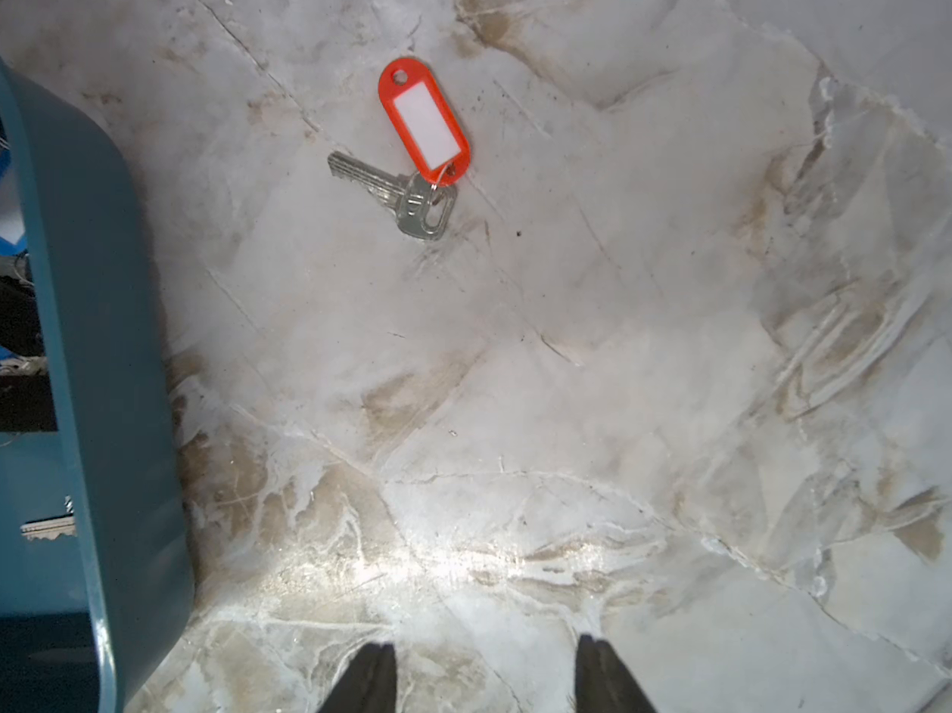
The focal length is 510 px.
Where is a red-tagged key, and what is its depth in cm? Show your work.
Location: (409, 92)
Opposite edges: (399, 134), (449, 107)
Size in pixels = sqrt((449 - 399)^2 + (134 - 107)^2) = 57 px
Real size ≈ 2.2 cm
Distance = focal length * real size / size in pixels = 510 * 2.2 / 57 = 19.7 cm
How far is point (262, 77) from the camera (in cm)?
20.3
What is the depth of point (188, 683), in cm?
23.3
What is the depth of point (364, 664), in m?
0.087
